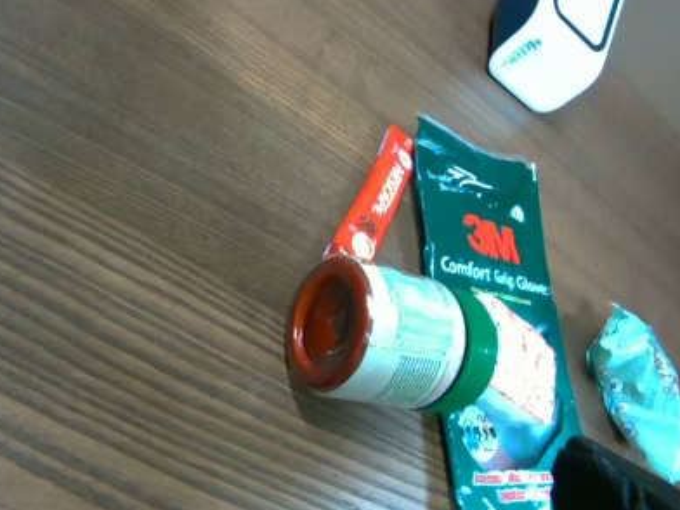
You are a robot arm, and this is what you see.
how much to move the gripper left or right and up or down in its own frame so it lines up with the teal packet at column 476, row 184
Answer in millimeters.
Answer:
right 149, then down 48
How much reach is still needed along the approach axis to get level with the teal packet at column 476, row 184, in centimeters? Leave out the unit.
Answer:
31.7
